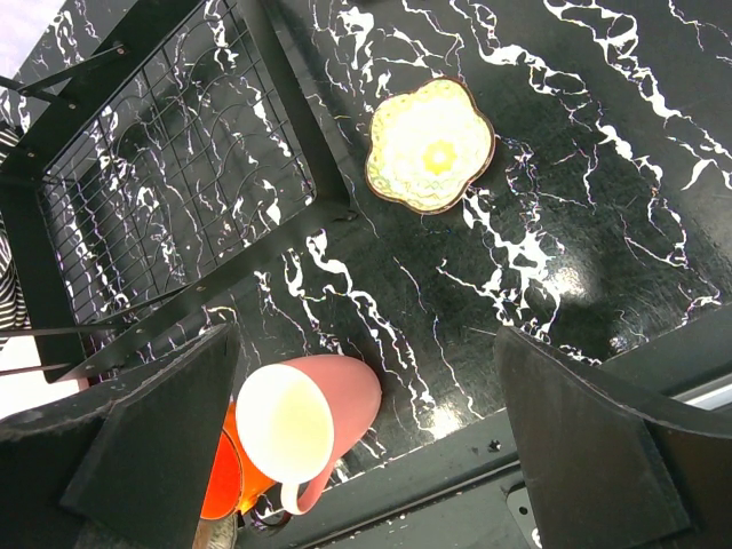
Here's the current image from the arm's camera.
Question: Teleop here, how wide is the cream-pink mug @ x=305, y=408 so I can set the jaws?
Answer: About 8.7 cm, judging by the image.

Question: What depth does the camera see the cream-pink mug @ x=305, y=408 at?
Answer: Approximately 31.3 cm.

